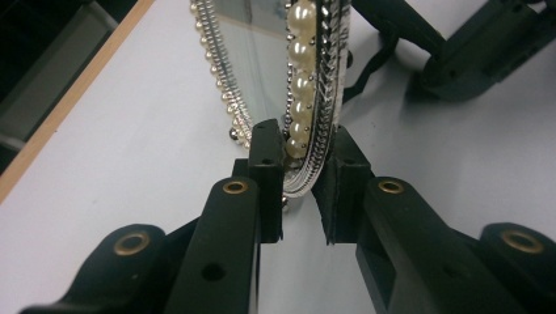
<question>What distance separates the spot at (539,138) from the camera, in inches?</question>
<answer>approx. 4.7 in</answer>
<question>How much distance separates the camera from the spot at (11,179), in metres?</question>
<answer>approx. 0.302 m</answer>
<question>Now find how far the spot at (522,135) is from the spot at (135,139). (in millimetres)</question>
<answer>approx. 247 mm</answer>
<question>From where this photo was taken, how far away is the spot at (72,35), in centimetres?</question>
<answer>approx. 151.1 cm</answer>
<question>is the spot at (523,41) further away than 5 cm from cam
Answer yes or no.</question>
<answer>yes</answer>
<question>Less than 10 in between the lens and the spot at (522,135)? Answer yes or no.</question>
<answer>yes</answer>
